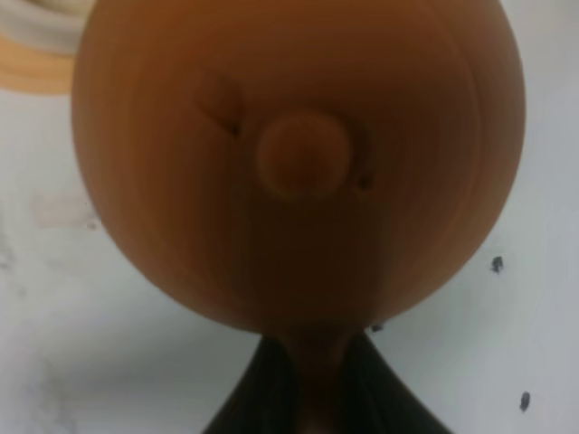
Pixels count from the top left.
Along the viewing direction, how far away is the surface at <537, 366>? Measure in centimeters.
about 27.8 centimeters
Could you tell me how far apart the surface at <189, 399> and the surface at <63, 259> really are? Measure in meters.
about 0.062 meters
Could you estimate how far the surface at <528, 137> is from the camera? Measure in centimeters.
about 25.9 centimeters
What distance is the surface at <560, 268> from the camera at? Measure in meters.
about 0.281 meters
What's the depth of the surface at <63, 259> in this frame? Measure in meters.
about 0.157 meters
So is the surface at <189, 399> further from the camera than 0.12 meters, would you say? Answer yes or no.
yes
